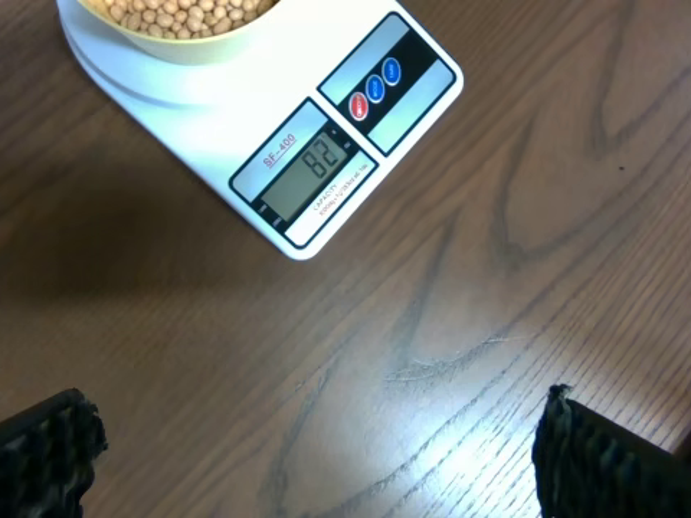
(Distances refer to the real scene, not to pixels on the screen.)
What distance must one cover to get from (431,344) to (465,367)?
2.5 cm

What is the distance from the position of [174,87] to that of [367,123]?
10.6cm

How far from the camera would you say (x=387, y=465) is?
10.63 inches

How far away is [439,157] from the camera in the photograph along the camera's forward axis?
0.291 metres

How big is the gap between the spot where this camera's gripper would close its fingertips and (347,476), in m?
0.194

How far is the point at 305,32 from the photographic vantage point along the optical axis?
0.856 ft

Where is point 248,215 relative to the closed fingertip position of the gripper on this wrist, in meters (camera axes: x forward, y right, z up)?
(0.158, -0.047, 0.058)

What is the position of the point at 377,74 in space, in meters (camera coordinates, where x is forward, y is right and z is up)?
(0.270, 0.018, 0.106)

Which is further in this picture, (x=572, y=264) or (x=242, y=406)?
(x=572, y=264)

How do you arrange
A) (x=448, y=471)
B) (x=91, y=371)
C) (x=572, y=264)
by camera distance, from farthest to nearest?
(x=572, y=264)
(x=448, y=471)
(x=91, y=371)

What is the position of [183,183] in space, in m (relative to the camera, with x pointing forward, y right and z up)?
(0.269, -0.095, 0.044)

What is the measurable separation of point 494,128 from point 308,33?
12.8cm

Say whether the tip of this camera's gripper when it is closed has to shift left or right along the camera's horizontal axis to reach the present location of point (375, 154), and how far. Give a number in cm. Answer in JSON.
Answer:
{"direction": "right", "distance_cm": 2.2}

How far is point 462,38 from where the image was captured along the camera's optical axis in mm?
301

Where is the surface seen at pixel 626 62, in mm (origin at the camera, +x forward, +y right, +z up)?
(314, 185, 129)

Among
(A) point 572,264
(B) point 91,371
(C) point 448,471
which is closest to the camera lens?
(B) point 91,371

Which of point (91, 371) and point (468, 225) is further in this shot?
point (468, 225)

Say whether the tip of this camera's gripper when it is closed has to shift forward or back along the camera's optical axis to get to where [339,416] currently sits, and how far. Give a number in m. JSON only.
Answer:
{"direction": "forward", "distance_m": 0.173}

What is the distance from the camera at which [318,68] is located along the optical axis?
10.32 inches

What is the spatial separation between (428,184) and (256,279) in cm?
11.8

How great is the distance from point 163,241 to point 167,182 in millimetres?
35

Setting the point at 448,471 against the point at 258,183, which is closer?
the point at 258,183

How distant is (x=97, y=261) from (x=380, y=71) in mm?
195

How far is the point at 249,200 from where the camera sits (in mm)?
253

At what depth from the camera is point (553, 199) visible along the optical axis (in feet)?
0.980

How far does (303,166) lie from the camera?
0.260 metres

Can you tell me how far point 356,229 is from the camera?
280mm
